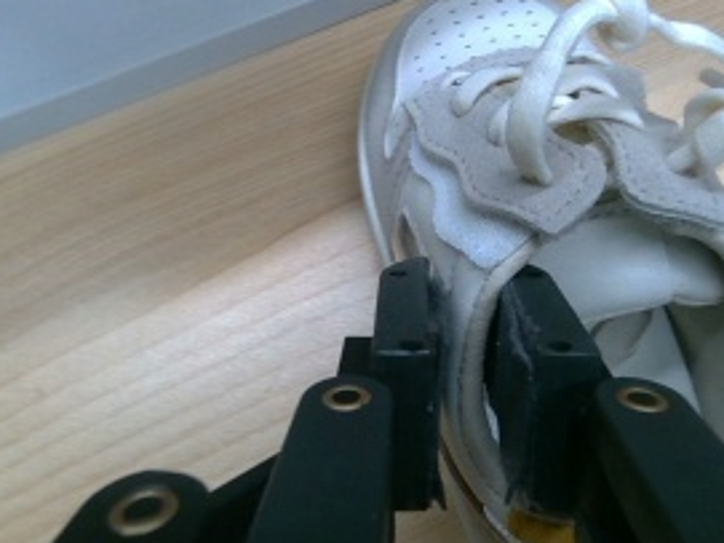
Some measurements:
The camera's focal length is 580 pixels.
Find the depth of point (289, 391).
It's roughly 15.5 centimetres from the lens.
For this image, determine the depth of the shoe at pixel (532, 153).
About 7.7 centimetres from the camera.
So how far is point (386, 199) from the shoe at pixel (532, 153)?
approx 5.4 centimetres
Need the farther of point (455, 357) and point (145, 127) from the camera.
The more distant is point (145, 127).
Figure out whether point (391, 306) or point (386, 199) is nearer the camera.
Point (391, 306) is closest.
